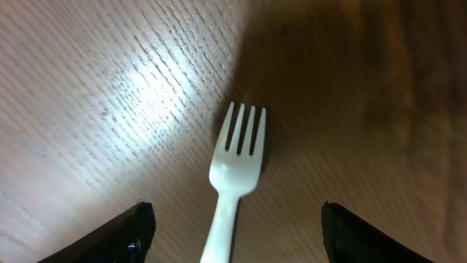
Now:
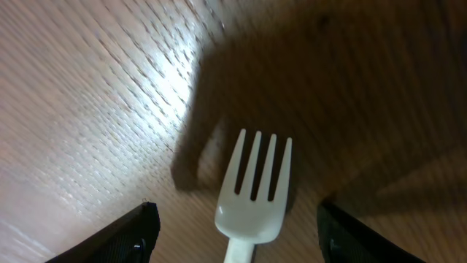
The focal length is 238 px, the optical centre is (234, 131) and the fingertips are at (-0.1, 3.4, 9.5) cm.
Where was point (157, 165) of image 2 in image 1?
[165, 134]
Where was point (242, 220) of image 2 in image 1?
[229, 174]
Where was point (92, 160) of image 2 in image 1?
[109, 132]
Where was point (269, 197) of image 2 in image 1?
[250, 152]
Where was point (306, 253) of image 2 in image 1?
[277, 206]
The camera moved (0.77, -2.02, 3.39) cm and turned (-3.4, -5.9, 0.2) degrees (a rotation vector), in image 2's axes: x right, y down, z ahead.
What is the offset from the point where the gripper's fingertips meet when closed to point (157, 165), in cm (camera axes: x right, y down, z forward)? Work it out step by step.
Match in image 1: (165, 134)
Lens distortion: small
Corrected for the turn = (165, 134) rotated by (3.4, 5.9, -0.2) degrees = (191, 120)
Disparity in y = 120 − 165 = -45 px
Pixels from centre = 120 − 131 = -11 px
Depth = (focal length × move down − pixels from centre × move ahead) / disparity = (238 × (-2.02) − (-11) × 3.39) / (-45) = (-480.76 − (-37.29)) / (-45) = -443.47 / (-45) = 9.9 cm
Right of the camera = (x − centre x) × depth / focal length = (157 − 234) × 9.9 / 238 = -3.2 cm
Down from the camera = (y − centre y) × depth / focal length = (165 − 131) × 9.9 / 238 = 1.4 cm
From the fingertips = (right, down, depth) − fingertips = (-3.2, 1.4, 9.9) − (-0.1, 3.4, 9.5) = (-3.1, -2.0, 0.4) cm
Would the fingertips close on that exact spot? maybe
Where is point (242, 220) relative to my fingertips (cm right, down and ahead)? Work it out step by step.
Match in image 1: (229, 174)
Lens distortion: small
Corrected for the turn = (229, 174) rotated by (3.4, 5.9, -0.2) degrees = (254, 160)
Disparity in y = 160 − 220 = -60 px
Pixels from centre = 160 − 131 = 29 px
Depth = (focal length × move down − pixels from centre × move ahead) / disparity = (238 × (-2.02) − 29 × 3.39) / (-60) = (-480.76 − 98.31) / (-60) = -579.07 / (-60) = 9.7 cm
Right of the camera = (x − centre x) × depth / focal length = (242 − 234) × 9.7 / 238 = 0.3 cm
Down from the camera = (y − centre y) × depth / focal length = (220 − 131) × 9.7 / 238 = 3.6 cm
From the fingertips = (right, down, depth) − fingertips = (0.3, 3.6, 9.7) − (-0.1, 3.4, 9.5) = (0.4, 0.2, 0.2) cm
Would the fingertips close on that exact spot? yes
